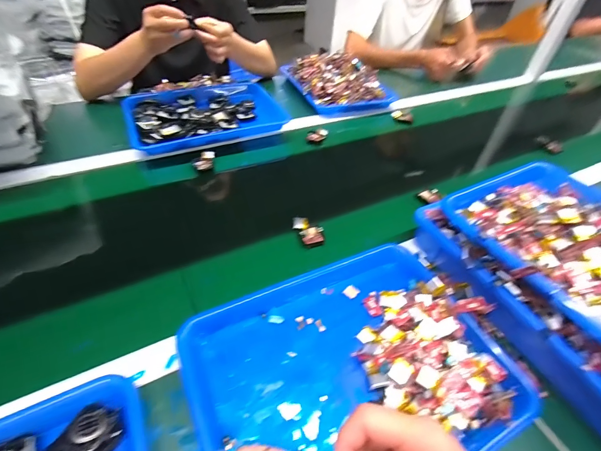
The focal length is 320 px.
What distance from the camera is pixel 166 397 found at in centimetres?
33.2

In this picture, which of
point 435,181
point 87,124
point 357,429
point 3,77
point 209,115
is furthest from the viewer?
point 435,181

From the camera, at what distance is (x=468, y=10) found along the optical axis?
1128 mm

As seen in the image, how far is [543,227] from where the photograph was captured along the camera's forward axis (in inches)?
15.72

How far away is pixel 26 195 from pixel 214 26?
532mm

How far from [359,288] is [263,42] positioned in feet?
2.593

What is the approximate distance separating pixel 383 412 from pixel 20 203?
31.15 inches

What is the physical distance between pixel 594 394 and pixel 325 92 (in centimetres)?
73.9

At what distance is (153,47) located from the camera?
66.9 cm

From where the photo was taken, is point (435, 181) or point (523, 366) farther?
point (435, 181)

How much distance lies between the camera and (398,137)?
53.36 inches

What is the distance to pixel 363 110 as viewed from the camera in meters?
0.793

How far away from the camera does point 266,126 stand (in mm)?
697

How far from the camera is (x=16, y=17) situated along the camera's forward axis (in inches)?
41.57

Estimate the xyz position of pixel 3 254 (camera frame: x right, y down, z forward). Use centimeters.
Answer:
(-63.2, 6.2, 67.0)

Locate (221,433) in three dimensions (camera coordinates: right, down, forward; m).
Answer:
(-0.075, 0.197, 0.298)

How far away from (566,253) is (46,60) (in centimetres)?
155.2

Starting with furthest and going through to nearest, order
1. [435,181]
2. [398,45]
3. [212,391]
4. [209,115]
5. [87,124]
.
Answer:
[435,181] → [398,45] → [87,124] → [209,115] → [212,391]

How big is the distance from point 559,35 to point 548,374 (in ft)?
3.690

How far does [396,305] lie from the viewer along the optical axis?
409 mm

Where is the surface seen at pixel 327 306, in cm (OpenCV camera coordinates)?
(3.5, 10.6, 41.2)

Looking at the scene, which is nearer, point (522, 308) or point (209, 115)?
point (522, 308)

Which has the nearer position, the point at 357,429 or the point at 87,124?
the point at 357,429
